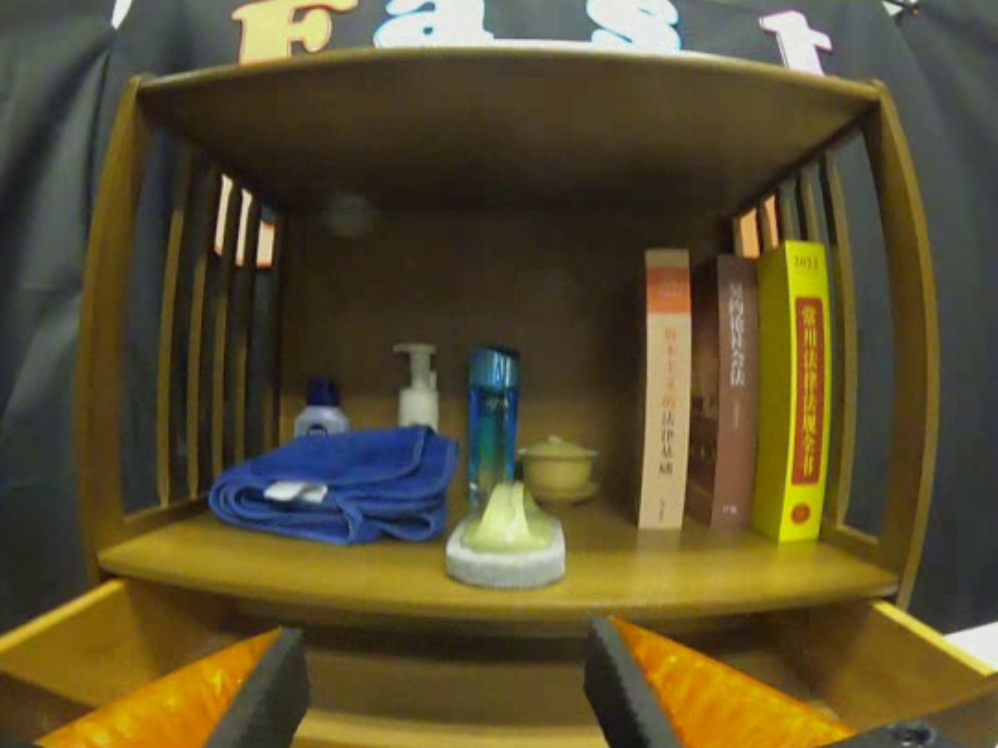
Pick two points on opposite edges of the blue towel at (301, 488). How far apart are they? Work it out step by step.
True span ≈ 20.7 cm
Opposite edges: (209, 493), (449, 482)
Apparent span = sqrt((449 - 209)^2 + (493 - 482)^2) = 240 px
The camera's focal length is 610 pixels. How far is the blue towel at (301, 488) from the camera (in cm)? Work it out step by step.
Distance = focal length * true span / apparent span = 610 * 20.7 / 240 = 52.6 cm
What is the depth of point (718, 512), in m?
0.52
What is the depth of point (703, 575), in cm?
37.9
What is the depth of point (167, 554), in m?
0.40
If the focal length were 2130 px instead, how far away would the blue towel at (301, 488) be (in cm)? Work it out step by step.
Distance = focal length * true span / apparent span = 2130 * 20.7 / 240 = 183.7 cm
